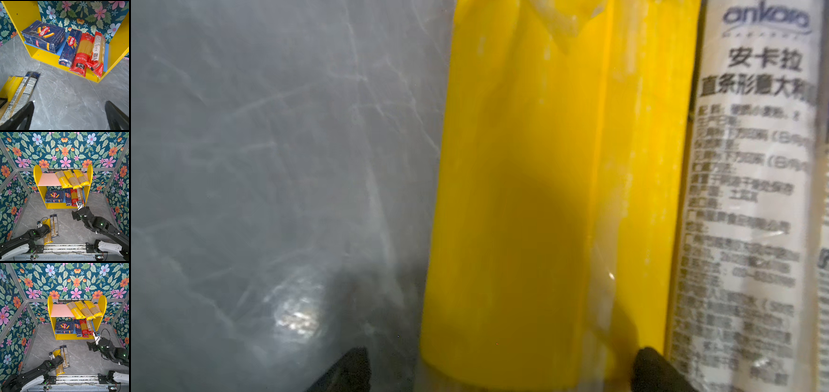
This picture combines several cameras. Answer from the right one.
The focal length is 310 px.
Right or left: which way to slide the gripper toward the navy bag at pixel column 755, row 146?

right

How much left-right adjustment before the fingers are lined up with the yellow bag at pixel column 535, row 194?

right 10 mm

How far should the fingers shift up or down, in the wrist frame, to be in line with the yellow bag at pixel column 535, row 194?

up 47 mm

